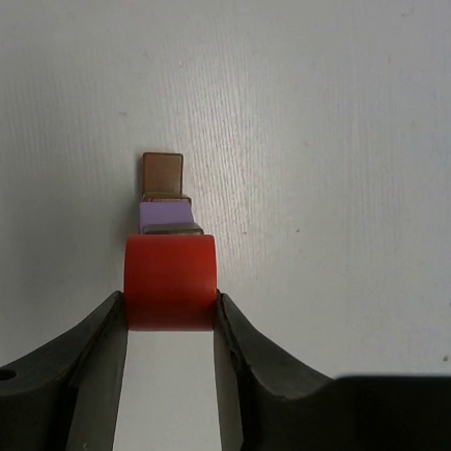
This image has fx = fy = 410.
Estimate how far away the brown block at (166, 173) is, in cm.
32.4
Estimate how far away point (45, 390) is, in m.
0.062
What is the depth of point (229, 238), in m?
0.347
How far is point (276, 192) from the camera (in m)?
0.343
